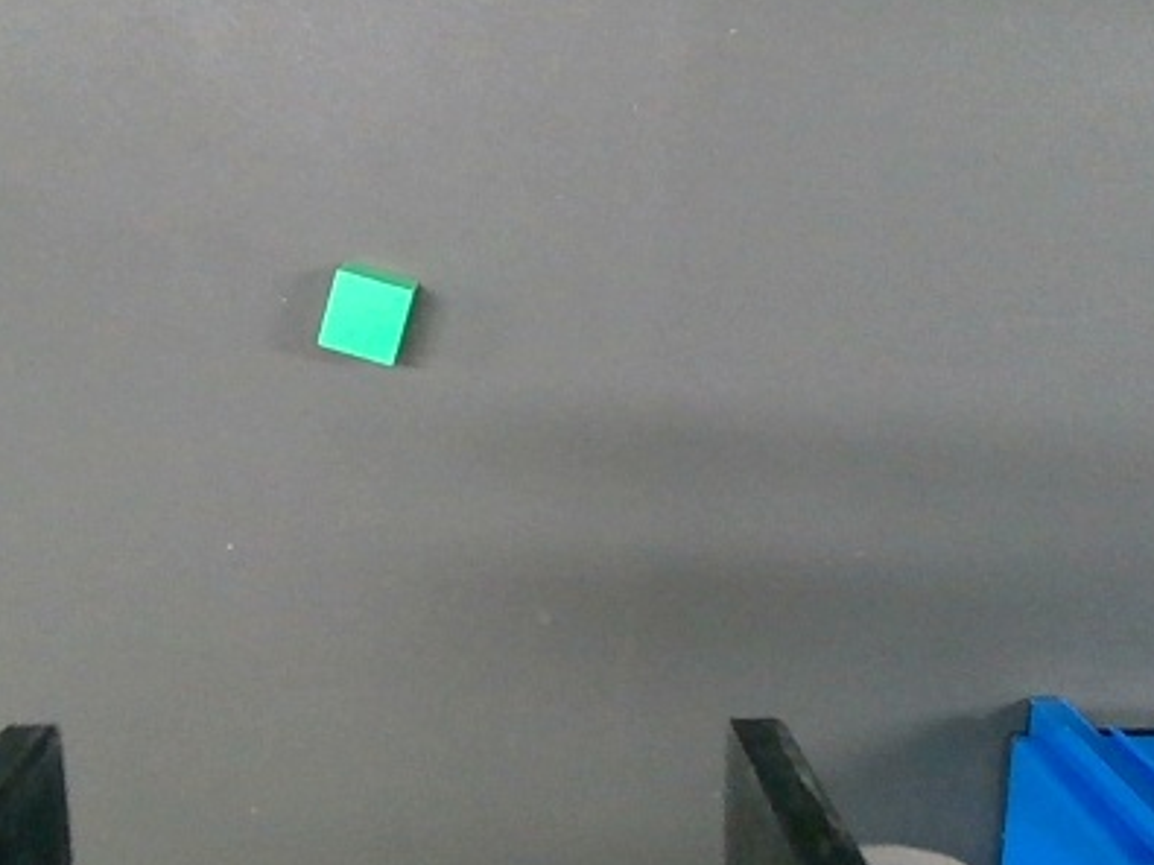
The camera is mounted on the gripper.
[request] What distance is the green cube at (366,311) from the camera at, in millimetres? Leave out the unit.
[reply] 518
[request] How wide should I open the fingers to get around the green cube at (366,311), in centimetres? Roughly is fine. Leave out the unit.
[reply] 4
